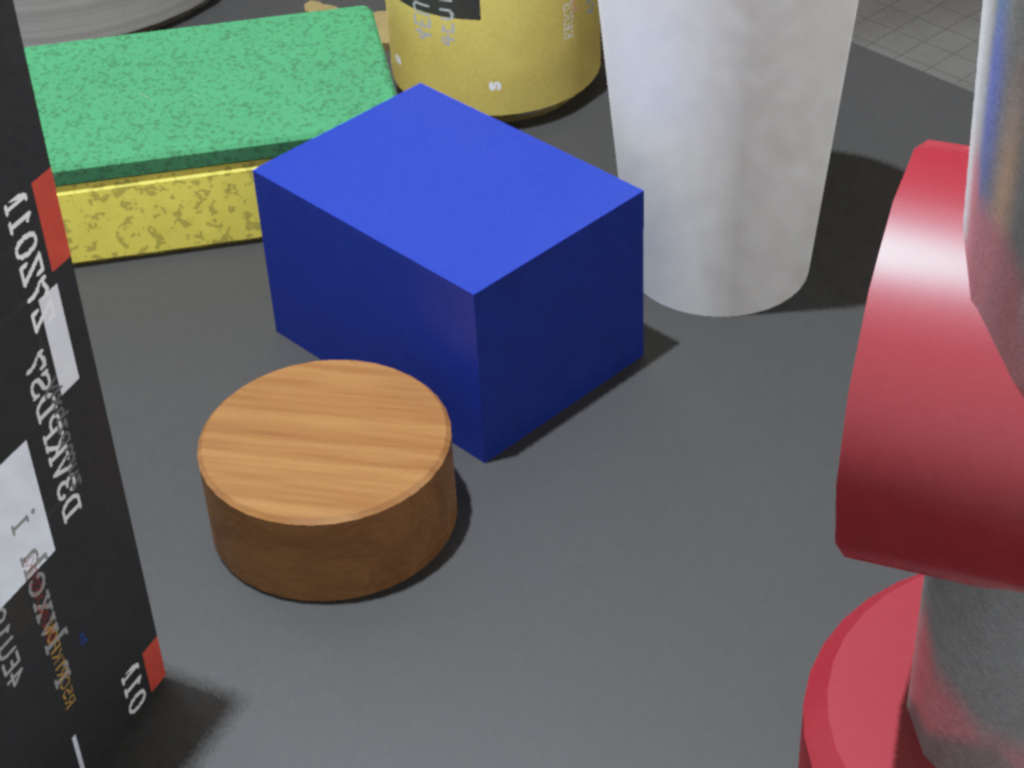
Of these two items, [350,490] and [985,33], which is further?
[350,490]

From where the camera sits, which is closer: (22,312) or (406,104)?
(22,312)

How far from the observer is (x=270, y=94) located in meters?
0.514

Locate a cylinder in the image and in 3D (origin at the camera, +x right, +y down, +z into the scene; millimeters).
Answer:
(329,479), at (-39, 20, 400)

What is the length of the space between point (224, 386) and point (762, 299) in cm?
13.7

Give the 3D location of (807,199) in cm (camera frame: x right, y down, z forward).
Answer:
(7.3, -4.5, 46.4)

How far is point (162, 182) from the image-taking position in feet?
1.629

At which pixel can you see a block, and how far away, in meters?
(456, 261), 0.419 meters

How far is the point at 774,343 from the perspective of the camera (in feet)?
1.541

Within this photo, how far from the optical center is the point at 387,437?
410mm

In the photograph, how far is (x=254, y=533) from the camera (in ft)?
1.301

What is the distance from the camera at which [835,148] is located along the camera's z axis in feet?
1.770

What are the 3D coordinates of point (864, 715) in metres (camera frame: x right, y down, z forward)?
(0.061, 0.058, 0.329)

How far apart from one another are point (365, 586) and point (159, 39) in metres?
0.210

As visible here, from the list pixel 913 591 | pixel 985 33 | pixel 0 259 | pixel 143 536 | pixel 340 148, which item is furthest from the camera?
pixel 340 148

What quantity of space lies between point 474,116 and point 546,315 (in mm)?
64

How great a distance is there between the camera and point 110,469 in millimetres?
352

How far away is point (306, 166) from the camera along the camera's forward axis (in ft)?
1.484

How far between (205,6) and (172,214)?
0.477 ft
